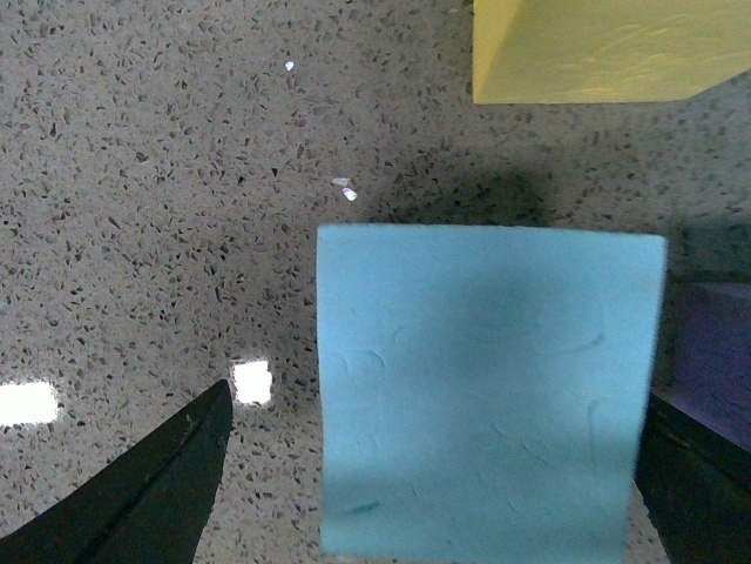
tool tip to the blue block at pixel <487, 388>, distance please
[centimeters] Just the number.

2.9

